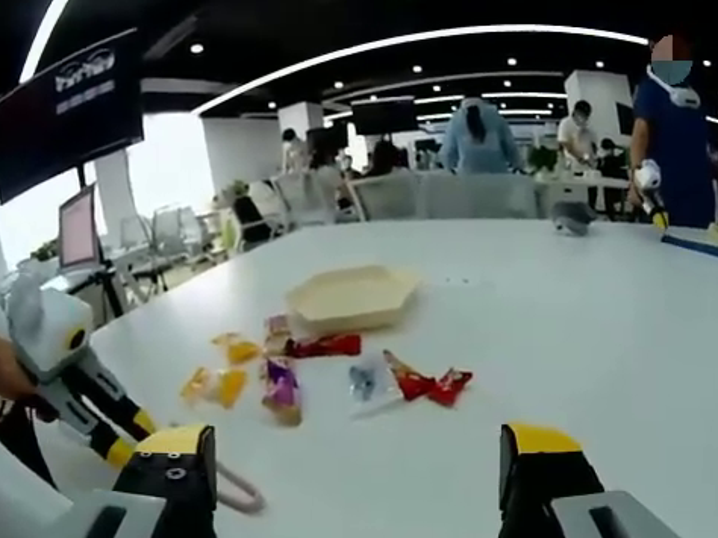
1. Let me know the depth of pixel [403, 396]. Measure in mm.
Approximately 284 mm.
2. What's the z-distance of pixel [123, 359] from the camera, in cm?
Looks like 41.4 cm.
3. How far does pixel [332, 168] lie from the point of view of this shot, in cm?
Somewhere near 226.9 cm.
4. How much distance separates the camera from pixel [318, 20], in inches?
Depth: 116.0 in.
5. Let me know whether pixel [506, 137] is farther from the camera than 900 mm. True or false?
True
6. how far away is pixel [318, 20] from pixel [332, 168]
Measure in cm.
approx 234.7 cm
